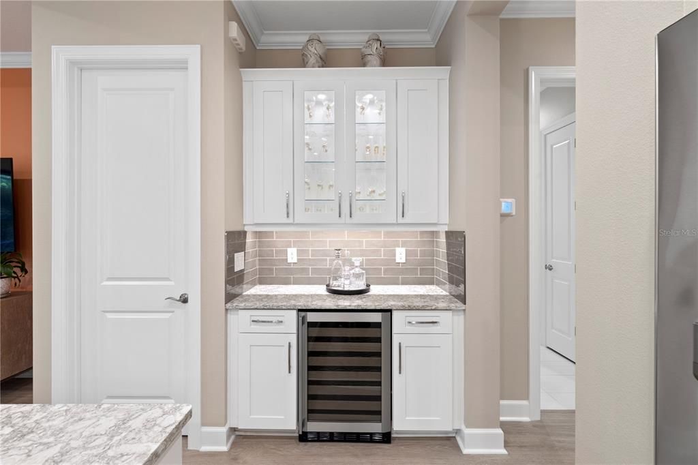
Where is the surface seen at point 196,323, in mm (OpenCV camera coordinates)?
(-977, 584, 2607)

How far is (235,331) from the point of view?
2660mm

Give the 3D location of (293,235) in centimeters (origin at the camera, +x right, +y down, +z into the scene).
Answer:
(-46, 3, 336)

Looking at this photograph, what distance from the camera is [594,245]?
1.07 metres

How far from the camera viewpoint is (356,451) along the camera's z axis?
8.41ft

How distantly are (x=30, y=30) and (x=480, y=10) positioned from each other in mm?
3404

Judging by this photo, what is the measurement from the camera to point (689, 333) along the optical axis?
2.39ft

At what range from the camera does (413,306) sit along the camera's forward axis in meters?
2.63

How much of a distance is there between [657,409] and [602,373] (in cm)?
23

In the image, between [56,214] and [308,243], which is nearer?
[56,214]

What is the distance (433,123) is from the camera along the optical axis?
292 cm

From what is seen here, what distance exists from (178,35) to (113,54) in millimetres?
437

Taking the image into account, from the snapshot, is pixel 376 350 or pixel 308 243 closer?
pixel 376 350

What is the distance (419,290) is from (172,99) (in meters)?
2.19

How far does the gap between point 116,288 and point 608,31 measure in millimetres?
2872

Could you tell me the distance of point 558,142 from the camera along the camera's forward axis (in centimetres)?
453

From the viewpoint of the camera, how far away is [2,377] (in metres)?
3.22

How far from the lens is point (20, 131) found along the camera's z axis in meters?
3.63

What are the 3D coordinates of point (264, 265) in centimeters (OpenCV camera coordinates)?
(-71, 27, 338)

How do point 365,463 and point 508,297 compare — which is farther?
point 508,297

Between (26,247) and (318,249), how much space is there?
2640 mm
